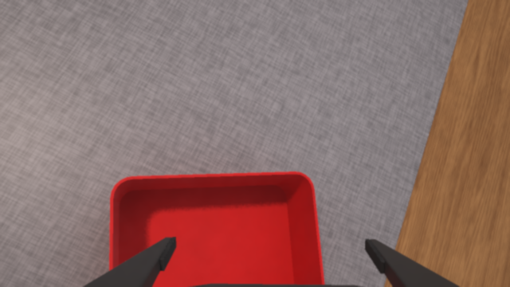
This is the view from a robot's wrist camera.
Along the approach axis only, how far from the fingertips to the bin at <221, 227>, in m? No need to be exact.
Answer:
0.18 meters
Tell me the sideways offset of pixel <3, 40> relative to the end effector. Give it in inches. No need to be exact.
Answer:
left by 10 inches
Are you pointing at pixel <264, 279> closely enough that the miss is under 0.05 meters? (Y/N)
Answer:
N
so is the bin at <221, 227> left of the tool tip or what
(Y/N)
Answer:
Y
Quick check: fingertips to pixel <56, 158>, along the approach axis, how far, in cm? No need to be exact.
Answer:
17 centimeters
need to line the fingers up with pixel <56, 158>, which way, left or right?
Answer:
left
